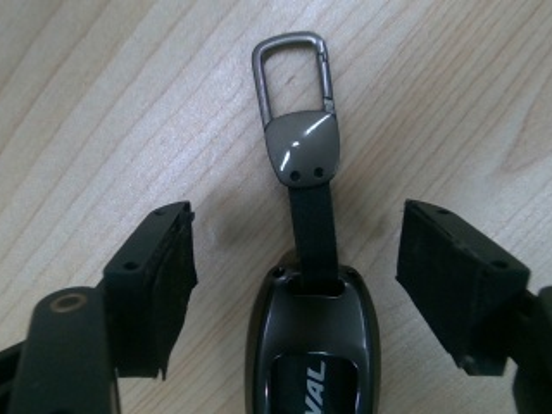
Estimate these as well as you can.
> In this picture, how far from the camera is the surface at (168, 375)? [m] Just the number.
0.133
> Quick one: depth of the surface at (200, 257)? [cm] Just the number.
12.3
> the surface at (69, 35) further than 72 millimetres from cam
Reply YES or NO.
YES
